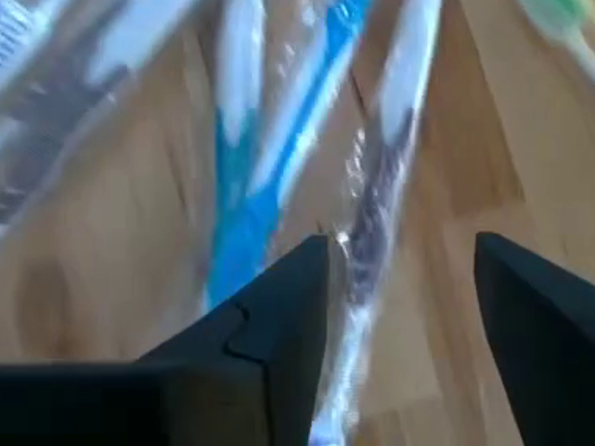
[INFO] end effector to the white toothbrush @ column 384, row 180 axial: 0.05 m.
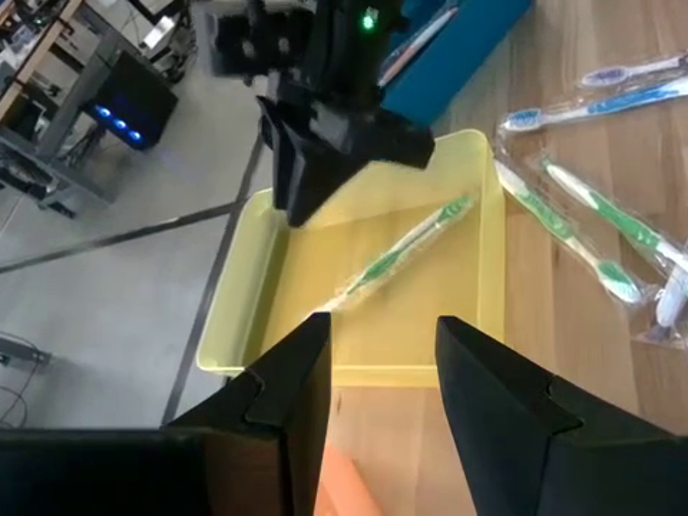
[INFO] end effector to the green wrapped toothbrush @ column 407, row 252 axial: 0.30 m.
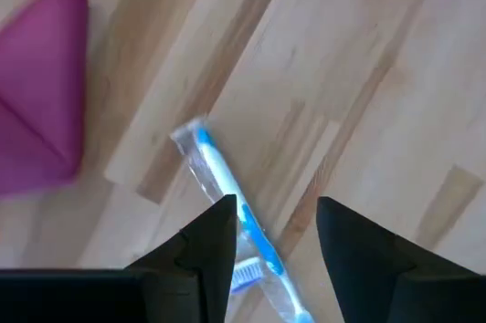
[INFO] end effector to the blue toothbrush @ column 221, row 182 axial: 0.10 m.
